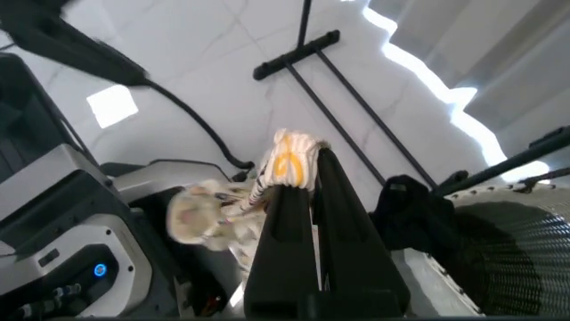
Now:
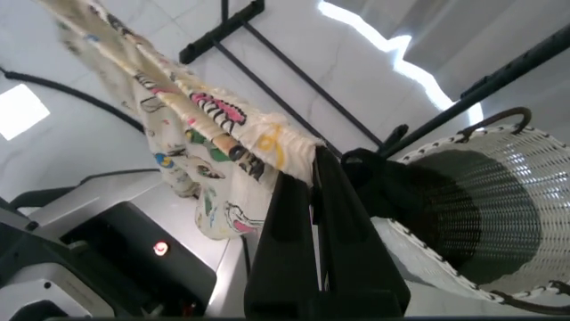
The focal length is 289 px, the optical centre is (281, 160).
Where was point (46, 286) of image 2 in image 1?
[107, 233]
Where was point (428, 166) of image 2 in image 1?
[483, 216]
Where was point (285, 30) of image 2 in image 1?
[355, 62]
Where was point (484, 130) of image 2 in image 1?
[552, 184]
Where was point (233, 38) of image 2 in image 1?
[305, 63]
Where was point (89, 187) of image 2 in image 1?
[156, 168]
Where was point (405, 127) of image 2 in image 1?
[465, 173]
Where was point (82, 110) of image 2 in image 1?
[164, 106]
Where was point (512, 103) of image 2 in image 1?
out of view
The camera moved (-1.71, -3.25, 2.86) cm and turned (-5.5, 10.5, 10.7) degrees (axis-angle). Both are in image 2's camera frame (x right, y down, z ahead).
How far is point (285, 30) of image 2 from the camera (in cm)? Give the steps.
Same point in image 1: (355, 62)
Lens distortion: small
With the camera's turn undone = (355, 62) rotated by (5.5, -10.5, -10.7) degrees = (280, 25)
Disparity in x = 280 - 285 = -5 px, too small to triangulate
Depth ~ 109.3 cm
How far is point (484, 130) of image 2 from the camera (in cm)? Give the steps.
Same point in image 1: (552, 184)
Lens distortion: too large to triangulate
Depth ~ 53.7 cm
